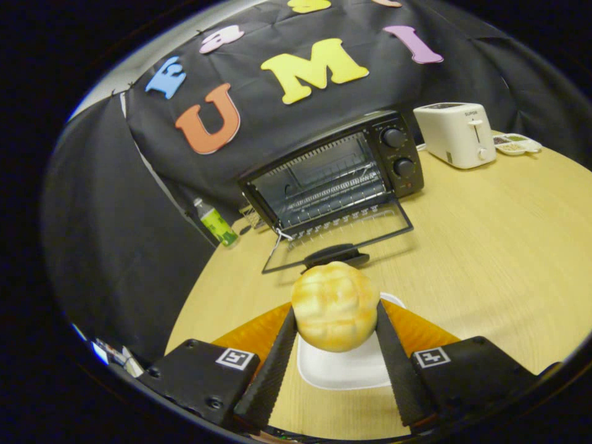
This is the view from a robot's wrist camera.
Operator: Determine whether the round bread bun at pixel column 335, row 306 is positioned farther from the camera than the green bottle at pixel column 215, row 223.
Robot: No
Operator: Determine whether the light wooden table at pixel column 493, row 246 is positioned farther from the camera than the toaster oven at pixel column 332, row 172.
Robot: No
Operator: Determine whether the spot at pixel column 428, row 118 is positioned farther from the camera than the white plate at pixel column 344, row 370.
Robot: Yes
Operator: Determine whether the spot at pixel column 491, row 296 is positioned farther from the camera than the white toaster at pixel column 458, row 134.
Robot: No
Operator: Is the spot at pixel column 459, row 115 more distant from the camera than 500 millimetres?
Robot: No
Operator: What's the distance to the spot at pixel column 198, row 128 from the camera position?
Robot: Approx. 733 millimetres
